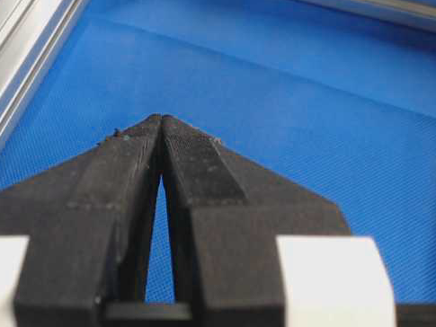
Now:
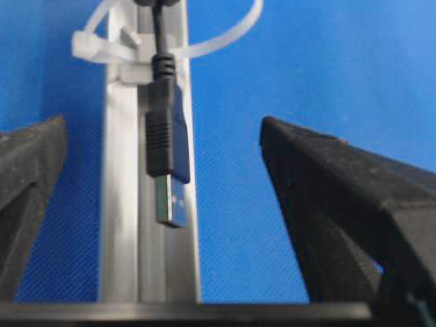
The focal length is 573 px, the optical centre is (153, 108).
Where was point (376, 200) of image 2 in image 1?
on the gripper
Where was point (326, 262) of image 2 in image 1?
on the gripper
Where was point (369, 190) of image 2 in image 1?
on the gripper
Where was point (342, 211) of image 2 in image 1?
on the gripper
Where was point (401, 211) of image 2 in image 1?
on the gripper
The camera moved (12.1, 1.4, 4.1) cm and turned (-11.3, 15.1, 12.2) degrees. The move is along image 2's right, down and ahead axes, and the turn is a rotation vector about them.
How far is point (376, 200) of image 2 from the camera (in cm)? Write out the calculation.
In image 1: it moves with the camera, so can't triangulate
Estimated depth ≈ 8.7 cm
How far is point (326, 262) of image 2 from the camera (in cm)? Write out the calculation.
In image 1: it moves with the camera, so can't triangulate
Estimated depth ≈ 11.8 cm
